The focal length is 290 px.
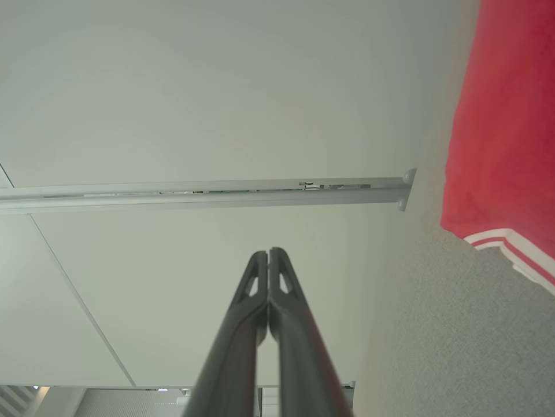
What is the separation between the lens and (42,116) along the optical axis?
0.621 m

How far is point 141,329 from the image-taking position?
1008mm

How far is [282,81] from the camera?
0.592 meters

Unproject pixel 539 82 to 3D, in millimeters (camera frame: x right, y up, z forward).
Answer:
(136, 66, 153)

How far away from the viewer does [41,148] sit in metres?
0.661

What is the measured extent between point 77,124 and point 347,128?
0.603 meters

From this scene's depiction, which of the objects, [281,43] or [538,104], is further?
[281,43]

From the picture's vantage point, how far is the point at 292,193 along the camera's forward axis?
0.729 metres

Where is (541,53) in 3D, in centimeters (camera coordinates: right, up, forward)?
(13.5, 7.9, 15.0)

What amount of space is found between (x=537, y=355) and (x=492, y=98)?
175mm

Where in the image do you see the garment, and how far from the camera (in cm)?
(550, 145), 15.2 cm

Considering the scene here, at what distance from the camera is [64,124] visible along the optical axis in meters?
0.631

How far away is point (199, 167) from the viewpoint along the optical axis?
69.3cm

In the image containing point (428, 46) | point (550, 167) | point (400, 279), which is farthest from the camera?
point (428, 46)

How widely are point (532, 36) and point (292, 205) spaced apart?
599mm

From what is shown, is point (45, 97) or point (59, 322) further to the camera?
point (59, 322)

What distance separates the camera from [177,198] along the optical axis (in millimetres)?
725

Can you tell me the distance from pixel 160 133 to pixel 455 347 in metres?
0.654
